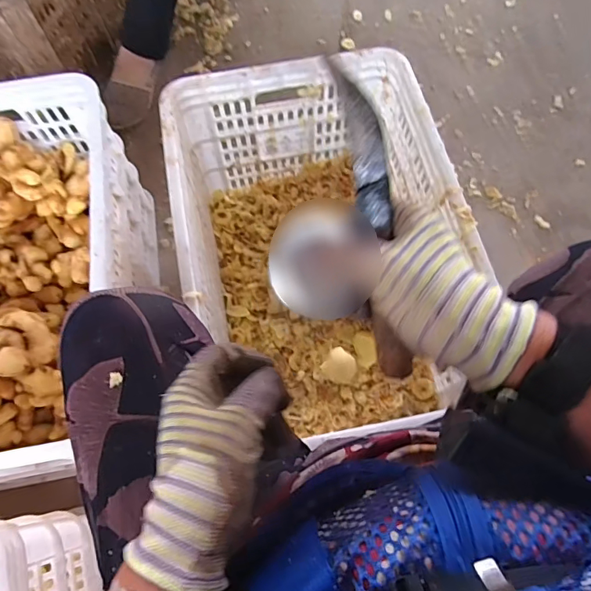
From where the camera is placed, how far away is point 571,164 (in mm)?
908

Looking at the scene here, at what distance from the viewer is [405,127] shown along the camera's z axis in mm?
664

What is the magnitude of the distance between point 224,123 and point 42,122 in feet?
0.91

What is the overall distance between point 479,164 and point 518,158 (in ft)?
0.25

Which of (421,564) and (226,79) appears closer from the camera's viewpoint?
(421,564)

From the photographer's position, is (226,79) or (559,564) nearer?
(559,564)

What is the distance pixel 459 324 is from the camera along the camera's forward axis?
24.6 centimetres

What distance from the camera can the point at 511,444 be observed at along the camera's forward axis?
240 mm

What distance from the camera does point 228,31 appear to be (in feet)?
3.44

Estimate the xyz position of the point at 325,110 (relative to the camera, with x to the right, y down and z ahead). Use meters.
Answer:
(0.048, -0.296, 0.727)

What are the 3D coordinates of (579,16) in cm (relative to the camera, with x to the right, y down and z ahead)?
(65.9, -64.7, 105.3)

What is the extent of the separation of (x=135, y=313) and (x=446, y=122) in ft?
2.68

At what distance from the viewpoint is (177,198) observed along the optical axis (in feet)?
1.87

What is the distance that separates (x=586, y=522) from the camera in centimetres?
22.9

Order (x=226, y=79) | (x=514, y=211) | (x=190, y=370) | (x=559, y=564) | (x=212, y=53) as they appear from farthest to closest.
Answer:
1. (x=212, y=53)
2. (x=514, y=211)
3. (x=226, y=79)
4. (x=190, y=370)
5. (x=559, y=564)

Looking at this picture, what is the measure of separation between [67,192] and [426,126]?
545 millimetres

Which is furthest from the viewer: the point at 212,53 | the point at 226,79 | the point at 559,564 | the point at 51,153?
the point at 212,53

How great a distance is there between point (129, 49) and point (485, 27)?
2.567ft

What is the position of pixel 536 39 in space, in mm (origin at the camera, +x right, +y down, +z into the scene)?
(535, -569, 1010)

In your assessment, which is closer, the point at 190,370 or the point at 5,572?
the point at 190,370

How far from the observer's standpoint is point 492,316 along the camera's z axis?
0.24 metres

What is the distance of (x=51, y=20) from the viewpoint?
33.15 inches

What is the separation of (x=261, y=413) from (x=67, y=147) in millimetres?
656
